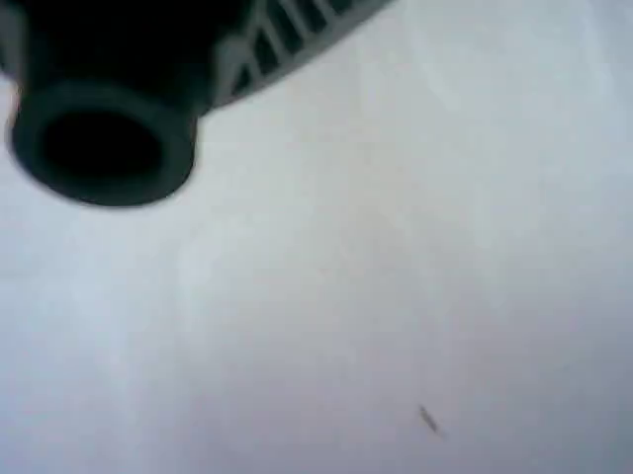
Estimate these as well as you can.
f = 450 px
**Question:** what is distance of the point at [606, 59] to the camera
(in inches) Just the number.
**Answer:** 6.9

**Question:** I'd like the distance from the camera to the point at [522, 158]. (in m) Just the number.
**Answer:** 0.191

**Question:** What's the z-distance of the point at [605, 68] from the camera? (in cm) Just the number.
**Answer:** 17.7

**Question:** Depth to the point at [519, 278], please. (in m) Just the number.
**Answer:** 0.207

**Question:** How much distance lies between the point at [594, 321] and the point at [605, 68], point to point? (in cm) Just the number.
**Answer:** 11.2

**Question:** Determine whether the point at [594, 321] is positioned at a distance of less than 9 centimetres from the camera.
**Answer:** No.

